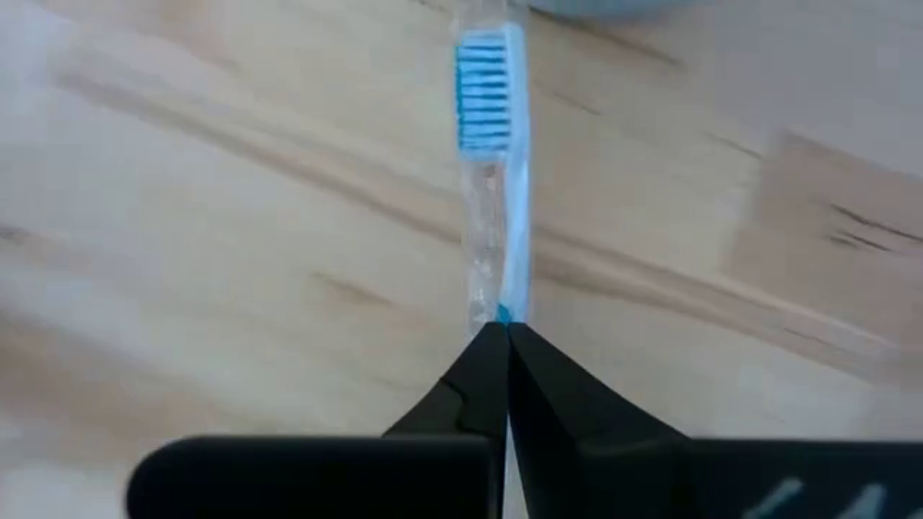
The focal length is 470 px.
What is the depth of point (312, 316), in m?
0.14
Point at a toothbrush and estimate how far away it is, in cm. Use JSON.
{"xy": [492, 77], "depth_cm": 12.7}
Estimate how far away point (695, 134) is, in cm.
13.1
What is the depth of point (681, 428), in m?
0.14
